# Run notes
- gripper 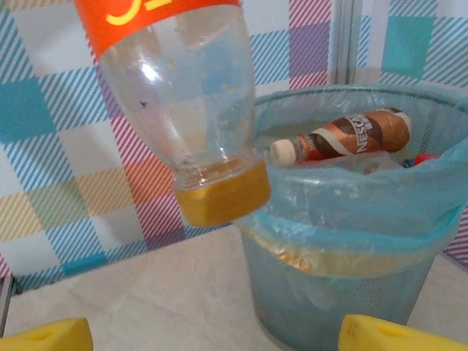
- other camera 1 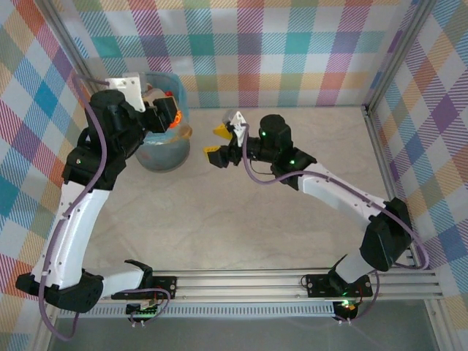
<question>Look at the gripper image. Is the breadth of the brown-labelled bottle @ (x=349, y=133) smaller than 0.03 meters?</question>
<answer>no</answer>
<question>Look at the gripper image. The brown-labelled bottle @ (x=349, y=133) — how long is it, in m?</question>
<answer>about 0.168 meters</answer>
